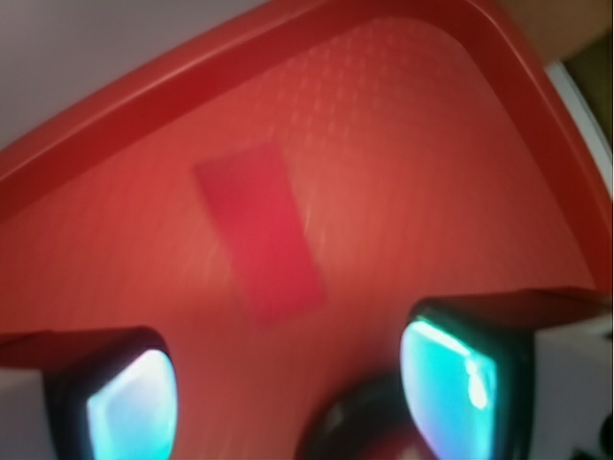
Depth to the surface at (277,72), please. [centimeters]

Roughly 13.7 centimeters.

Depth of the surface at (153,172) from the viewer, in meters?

0.130 meters.

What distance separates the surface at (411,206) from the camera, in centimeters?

It's 13.6 centimeters away.

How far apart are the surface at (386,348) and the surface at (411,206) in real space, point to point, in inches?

2.4 inches

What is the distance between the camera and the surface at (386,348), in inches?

Maybe 5.1 inches.

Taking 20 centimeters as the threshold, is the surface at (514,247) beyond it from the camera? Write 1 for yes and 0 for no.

0

